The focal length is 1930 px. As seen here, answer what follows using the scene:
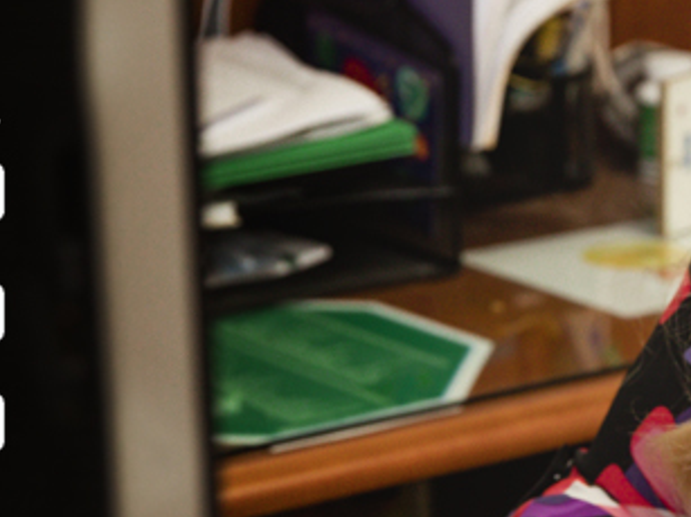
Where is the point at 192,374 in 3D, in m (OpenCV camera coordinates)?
(-0.02, 0.02, 0.29)

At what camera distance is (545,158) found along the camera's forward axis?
1954 mm

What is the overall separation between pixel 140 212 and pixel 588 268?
4.89 feet

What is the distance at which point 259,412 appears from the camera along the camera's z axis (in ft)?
4.60

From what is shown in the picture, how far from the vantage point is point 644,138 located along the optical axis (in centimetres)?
198

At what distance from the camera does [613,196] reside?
6.54 ft

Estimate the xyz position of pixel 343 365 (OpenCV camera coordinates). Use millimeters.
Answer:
(-2, 83, 1506)

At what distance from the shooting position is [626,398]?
1.19 m

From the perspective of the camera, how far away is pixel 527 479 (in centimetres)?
173

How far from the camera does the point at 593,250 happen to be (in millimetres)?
1812

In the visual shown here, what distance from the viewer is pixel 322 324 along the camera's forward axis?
162 cm

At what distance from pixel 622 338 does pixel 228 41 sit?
561 mm

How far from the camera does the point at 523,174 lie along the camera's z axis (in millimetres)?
1948

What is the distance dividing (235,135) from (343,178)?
137mm

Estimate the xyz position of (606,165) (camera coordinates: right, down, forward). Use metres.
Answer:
(0.28, -0.10, 2.11)

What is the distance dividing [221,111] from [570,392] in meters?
0.41
